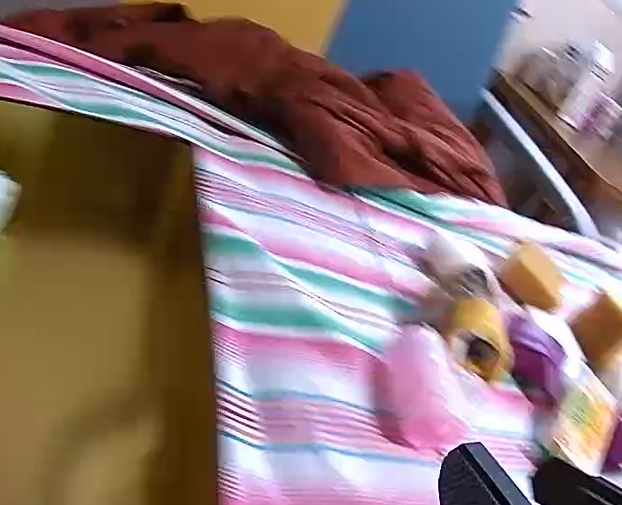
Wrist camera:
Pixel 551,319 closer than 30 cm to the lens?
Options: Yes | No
No
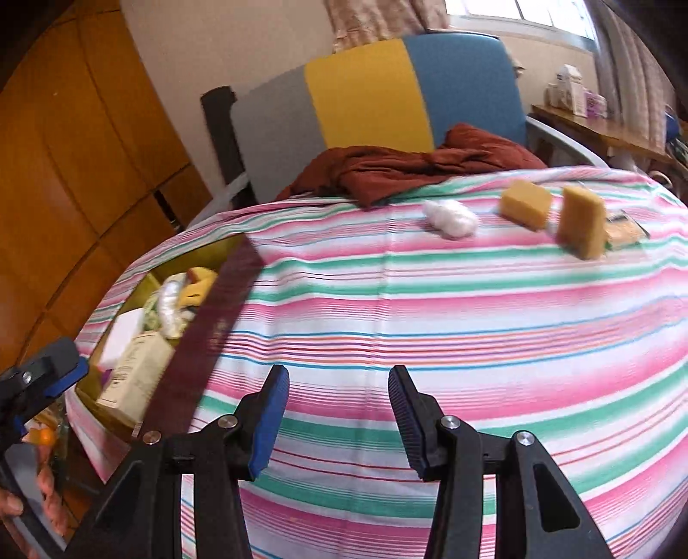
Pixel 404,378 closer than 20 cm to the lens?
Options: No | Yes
Yes
